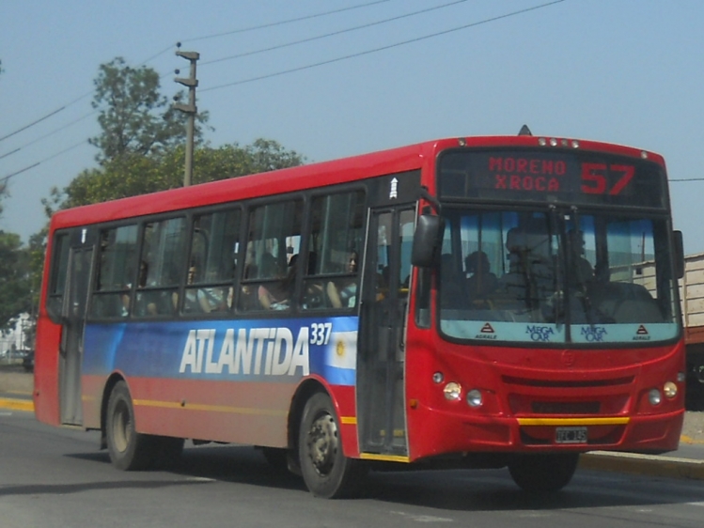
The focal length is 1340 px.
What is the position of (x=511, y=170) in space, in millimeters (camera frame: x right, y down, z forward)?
(1281, -750, 10757)

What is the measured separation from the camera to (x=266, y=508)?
35.5ft

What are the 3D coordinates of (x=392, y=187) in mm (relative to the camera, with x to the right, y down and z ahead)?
(334, -633, 11086)

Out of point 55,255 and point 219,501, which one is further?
point 55,255

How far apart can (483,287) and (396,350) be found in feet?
2.91

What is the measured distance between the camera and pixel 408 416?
10.5 meters

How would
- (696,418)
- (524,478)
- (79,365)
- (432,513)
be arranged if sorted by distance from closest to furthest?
(432,513) → (524,478) → (79,365) → (696,418)

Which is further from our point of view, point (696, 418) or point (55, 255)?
point (696, 418)

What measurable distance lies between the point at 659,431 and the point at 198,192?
5.75 metres

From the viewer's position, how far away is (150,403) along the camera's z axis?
14.6m

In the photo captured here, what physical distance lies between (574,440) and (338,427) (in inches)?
78.3

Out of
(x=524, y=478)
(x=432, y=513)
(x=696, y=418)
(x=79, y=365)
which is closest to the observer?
(x=432, y=513)

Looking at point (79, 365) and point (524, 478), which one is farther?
point (79, 365)

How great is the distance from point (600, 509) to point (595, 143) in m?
3.02

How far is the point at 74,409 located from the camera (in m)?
16.4

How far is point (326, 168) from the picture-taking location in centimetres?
1209

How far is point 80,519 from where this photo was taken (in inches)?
396

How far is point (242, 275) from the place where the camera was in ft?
42.9

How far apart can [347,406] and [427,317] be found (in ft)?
4.13

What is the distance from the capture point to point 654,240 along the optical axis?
11249mm

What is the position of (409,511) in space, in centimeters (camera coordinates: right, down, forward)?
(46, 197, 1067)

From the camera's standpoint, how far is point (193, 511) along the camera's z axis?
1063cm

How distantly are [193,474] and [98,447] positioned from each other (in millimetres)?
4235
